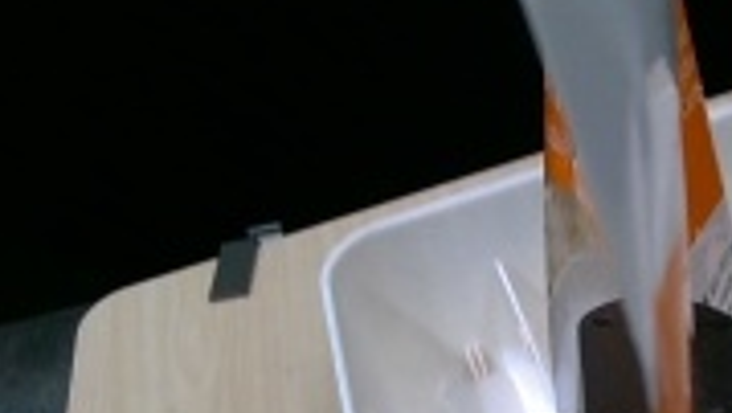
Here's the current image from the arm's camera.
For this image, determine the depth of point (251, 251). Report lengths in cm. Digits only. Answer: 51.2
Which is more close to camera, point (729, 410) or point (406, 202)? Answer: point (729, 410)
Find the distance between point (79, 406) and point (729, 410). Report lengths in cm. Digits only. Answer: 42.9
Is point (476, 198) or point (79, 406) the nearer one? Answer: point (476, 198)
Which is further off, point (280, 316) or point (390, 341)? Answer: point (280, 316)
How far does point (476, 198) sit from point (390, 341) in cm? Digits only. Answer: 7.0
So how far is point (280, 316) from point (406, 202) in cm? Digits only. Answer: 9.5
